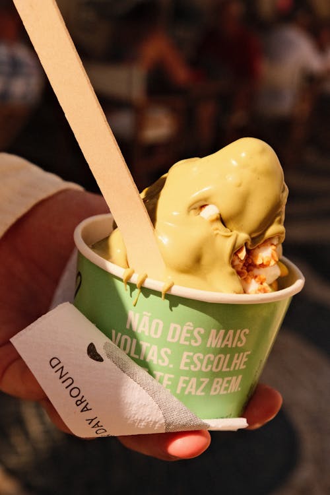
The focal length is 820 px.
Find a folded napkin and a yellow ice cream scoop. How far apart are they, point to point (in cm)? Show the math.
Folded napkin: at (100, 381), depth ≈ 32.2 cm
Yellow ice cream scoop: at (213, 214), depth ≈ 32.4 cm
Difference in the image plane ≈ 8.0 cm
Depth difference = 32.4 − 32.2 = 0.2 cm
Distance = √(difference in the image plane² + depth difference²) = √(8.0² + 0.2²) = 8.0 cm
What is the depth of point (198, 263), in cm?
32.1
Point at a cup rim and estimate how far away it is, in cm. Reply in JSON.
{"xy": [176, 290], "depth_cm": 31.0}
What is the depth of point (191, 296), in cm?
31.0
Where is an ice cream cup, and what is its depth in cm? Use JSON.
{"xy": [183, 327], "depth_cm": 31.7}
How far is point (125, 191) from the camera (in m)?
0.317
